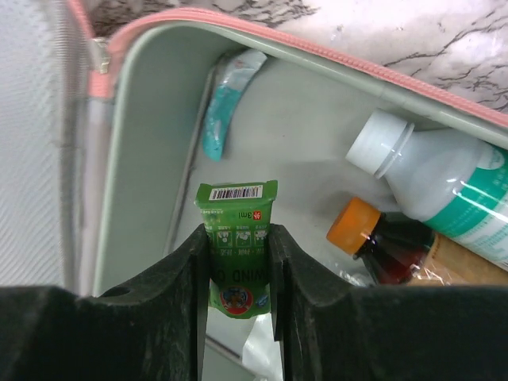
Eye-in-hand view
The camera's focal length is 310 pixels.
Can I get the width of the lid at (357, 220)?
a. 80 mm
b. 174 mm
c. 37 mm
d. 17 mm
d
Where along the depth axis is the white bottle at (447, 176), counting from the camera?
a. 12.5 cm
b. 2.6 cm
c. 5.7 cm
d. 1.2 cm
a
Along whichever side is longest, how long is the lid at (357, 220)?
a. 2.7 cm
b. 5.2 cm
a
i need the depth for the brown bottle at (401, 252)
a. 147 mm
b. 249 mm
a
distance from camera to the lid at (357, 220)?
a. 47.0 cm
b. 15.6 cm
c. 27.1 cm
b
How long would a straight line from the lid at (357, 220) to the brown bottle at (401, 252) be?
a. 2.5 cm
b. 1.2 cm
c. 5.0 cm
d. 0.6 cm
a
